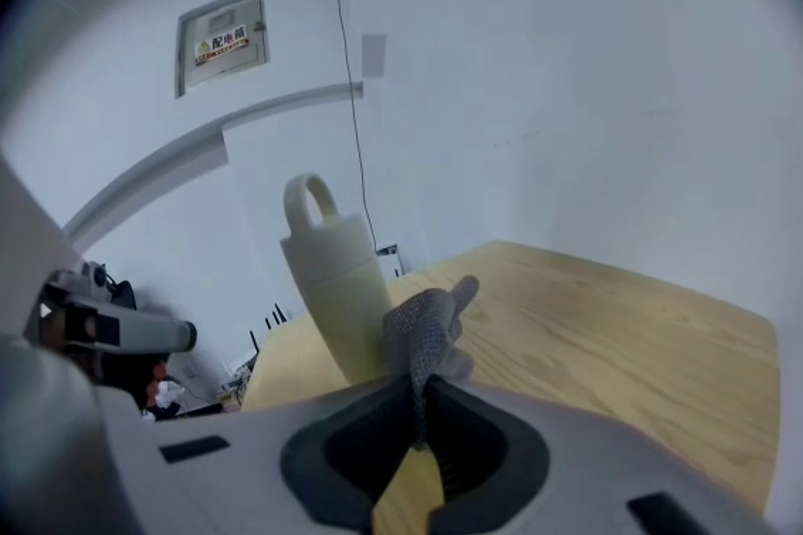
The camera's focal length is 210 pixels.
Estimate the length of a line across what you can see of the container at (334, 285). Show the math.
Real size ≈ 5.4 cm
Edge pixels: (300, 292), (377, 260)
Size in pixels = sqrt((377 - 300)^2 + (292 - 260)^2) = 83 px
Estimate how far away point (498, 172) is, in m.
0.472
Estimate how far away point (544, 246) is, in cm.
43.3
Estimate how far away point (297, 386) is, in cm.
23.2
